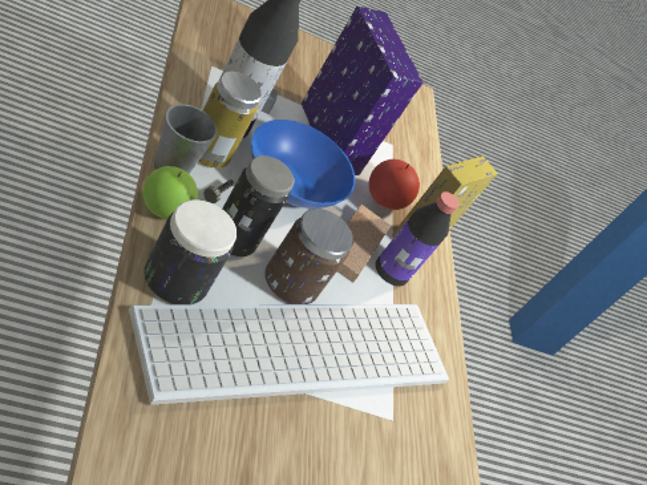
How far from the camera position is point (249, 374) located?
100.6 centimetres

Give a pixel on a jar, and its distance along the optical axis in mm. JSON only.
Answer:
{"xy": [230, 116], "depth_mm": 1158}

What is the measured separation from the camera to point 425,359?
3.793 feet

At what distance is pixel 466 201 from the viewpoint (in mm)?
1286

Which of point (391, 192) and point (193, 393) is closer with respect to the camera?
point (193, 393)

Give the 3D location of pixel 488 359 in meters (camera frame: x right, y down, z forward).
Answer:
(0.505, 0.358, 2.497)

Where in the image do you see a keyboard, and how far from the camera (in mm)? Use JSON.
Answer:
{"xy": [280, 350], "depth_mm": 1055}

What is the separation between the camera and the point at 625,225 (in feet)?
7.429

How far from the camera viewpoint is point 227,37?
146.4 centimetres

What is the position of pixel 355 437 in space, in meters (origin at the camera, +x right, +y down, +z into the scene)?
(0.040, 0.247, 1.036)

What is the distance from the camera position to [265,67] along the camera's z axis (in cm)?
119.9

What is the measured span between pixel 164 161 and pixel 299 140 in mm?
249

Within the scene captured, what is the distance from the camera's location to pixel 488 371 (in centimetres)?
246.3

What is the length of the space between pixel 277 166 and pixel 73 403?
0.986 metres

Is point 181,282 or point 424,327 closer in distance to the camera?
point 181,282

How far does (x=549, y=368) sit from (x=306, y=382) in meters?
1.743

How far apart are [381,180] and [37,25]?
1640 millimetres

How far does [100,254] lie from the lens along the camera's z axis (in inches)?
82.83

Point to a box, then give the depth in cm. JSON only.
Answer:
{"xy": [364, 241], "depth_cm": 125.2}
